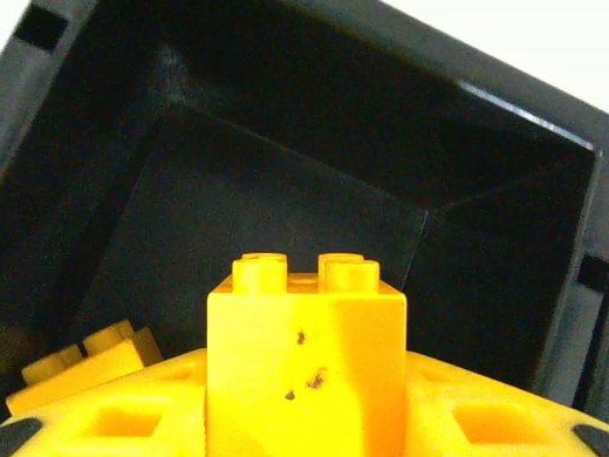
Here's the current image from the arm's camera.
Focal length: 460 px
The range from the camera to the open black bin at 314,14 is 9 centimeters.
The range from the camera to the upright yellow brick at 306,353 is 7 centimeters.
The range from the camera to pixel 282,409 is 7 centimeters.
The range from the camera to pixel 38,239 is 10 centimeters.
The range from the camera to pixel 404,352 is 7 centimeters.
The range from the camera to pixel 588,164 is 10 centimeters.
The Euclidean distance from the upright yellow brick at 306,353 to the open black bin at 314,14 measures 7 centimeters.
